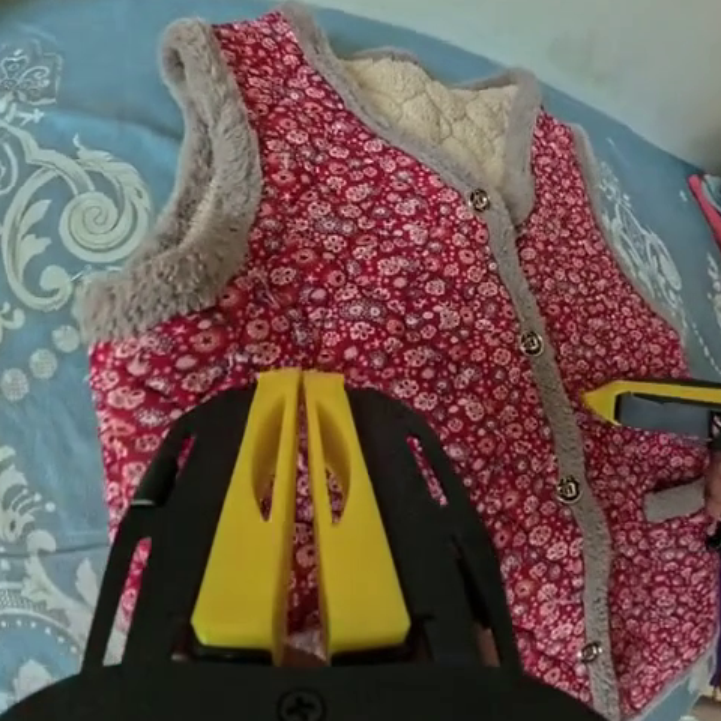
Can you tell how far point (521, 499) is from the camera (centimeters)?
36.5 cm.

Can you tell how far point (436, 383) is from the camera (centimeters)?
36.2 cm.

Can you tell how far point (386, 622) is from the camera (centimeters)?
6.2 cm.

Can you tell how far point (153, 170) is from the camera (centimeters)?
35.8 cm.

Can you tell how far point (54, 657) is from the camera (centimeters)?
20.9 cm.

